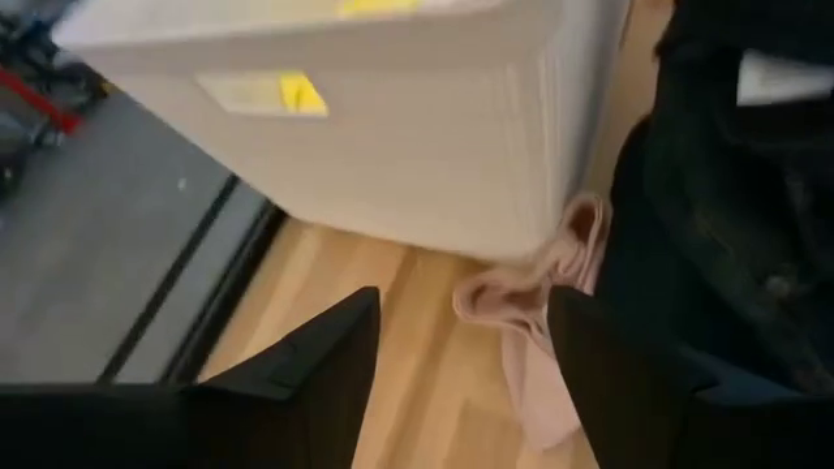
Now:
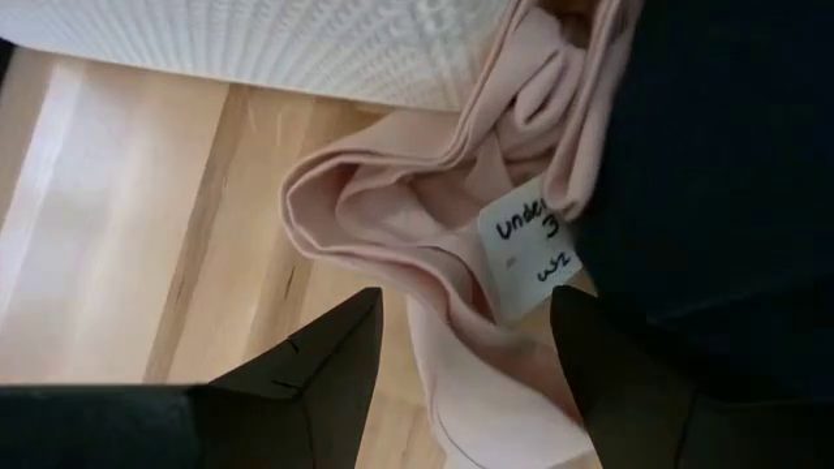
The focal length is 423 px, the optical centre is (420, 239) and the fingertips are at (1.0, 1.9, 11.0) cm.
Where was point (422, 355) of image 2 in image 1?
[515, 376]
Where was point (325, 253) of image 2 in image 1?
[472, 320]
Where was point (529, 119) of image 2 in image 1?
[565, 271]
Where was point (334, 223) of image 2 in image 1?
[474, 310]
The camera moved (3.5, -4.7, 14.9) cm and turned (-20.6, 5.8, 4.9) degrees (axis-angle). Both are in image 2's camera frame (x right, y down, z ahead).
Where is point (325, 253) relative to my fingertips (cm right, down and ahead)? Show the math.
Match in image 1: (472, 320)
Lens distortion: small
With the camera's turn undone = (472, 320) rotated by (20.6, -5.8, -4.9) degrees = (429, 163)
Shift in x = 429 - 325 = 104 px
Pixels from centre = 429 - 420 = 9 px
Depth = (focal length · move right - pixels from centre · move ahead) / shift = (423 · 3.5 - 9 · 14.9) / 104 = (1480.5 - 134.1) / 104 = 1346.4 / 104 = 12.9 cm
Right of the camera = (x - centre x) · depth / focal length = (325 - 420) · 12.9 / 423 = -2.9 cm
Down from the camera = (y - centre y) · depth / focal length = (253 - 239) · 12.9 / 423 = 0.4 cm
Offset = (right, down, depth) - fingertips = (-2.9, 0.4, 12.9) - (1.0, 1.9, 11.0) = (-3.9, -1.5, 1.9) cm
Would closing now pinch that exact spot? no
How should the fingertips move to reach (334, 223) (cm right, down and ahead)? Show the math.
Match in image 1: (474, 310)
Lens distortion: small
With the camera's turn undone = (474, 310) rotated by (20.6, -5.8, -4.9) degrees = (430, 153)
Shift in x = 430 - 334 = 96 px
Pixels from centre = 430 - 420 = 10 px
Depth = (focal length · move right - pixels from centre · move ahead) / shift = (423 · 3.5 - 10 · 14.9) / 96 = (1480.5 - 149) / 96 = 1331.5 / 96 = 13.9 cm
Right of the camera = (x - centre x) · depth / focal length = (334 - 420) · 13.9 / 423 = -2.8 cm
Down from the camera = (y - centre y) · depth / focal length = (223 - 239) · 13.9 / 423 = -0.5 cm
Offset = (right, down, depth) - fingertips = (-2.8, -0.5, 13.9) - (1.0, 1.9, 11.0) = (-3.8, -2.4, 2.9) cm
Would closing now pinch that exact spot? no
